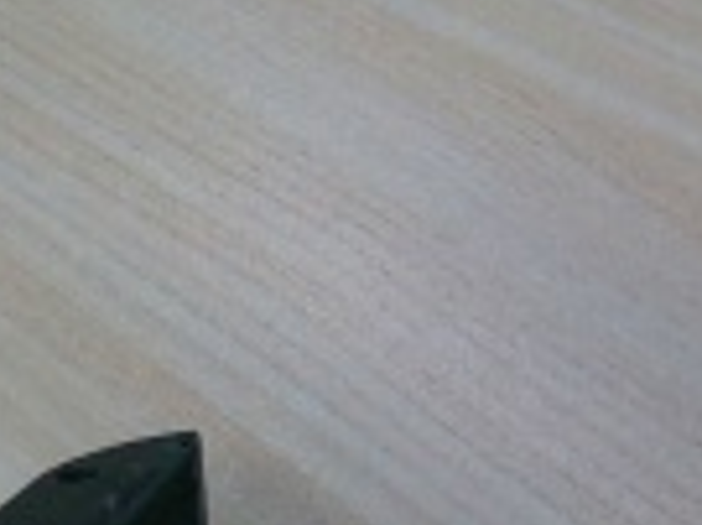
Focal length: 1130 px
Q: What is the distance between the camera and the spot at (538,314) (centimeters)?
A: 11.9
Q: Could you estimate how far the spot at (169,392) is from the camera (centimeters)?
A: 12.1
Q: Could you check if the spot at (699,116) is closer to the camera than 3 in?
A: nope
